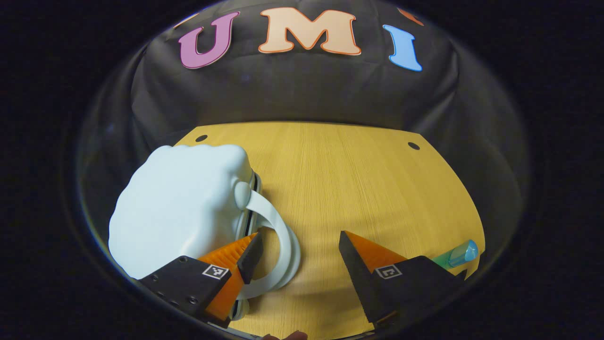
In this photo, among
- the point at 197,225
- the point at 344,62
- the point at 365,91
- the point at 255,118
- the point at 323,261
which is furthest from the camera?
the point at 255,118

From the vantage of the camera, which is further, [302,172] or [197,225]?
[302,172]

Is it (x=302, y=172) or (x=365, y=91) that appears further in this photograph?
(x=365, y=91)

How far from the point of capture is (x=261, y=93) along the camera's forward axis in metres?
0.475

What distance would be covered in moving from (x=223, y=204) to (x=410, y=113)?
73.8cm

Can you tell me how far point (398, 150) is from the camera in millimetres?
443

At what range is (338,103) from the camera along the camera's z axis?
1.639ft

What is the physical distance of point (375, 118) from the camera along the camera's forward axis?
53.5 centimetres

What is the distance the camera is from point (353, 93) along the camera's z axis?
0.461 meters

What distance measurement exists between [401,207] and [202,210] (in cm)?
35.9

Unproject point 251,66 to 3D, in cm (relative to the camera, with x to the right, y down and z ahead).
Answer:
(-17.6, -42.3, 37.8)

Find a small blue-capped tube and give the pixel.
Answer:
[456,255]

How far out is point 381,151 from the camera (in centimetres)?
43.6

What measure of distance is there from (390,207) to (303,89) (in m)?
0.498

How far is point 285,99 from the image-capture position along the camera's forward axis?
0.498m

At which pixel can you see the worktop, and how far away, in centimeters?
[349, 179], 34.7 centimeters

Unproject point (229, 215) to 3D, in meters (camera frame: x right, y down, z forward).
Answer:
(-0.078, 0.051, 0.143)

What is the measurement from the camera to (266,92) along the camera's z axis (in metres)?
0.472

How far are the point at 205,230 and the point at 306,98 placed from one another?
54.4 cm
